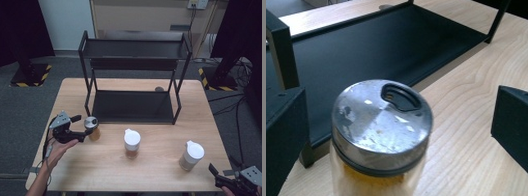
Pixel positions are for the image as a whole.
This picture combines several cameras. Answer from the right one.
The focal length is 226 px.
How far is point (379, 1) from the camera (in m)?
0.60
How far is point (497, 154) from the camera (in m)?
0.25
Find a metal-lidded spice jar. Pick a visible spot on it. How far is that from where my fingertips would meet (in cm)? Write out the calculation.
Where the fingertips would meet: pixel (394, 99), depth ≈ 11.4 cm
Metal-lidded spice jar: pixel (379, 139), depth ≈ 11.6 cm
Forward = object depth - fingertip depth = 11.6 - 11.4 = 0.2 cm
Right of the fingertips ≈ -0.8 cm
Down from the fingertips ≈ 2.1 cm
Straight-line distance = √(forward² + right² + down²) = √(0.2² + (-0.8)² + 2.1²) = 2.3 cm
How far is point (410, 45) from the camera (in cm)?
40.7
